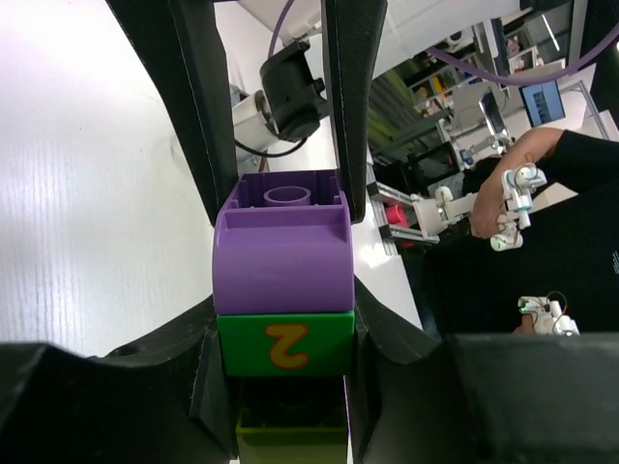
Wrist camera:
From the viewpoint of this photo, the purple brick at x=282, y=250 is 8.8 cm away.
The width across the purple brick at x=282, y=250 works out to 3.2 cm.
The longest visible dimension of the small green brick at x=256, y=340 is 3.2 cm.
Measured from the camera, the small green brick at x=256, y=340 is 9.2 cm away.
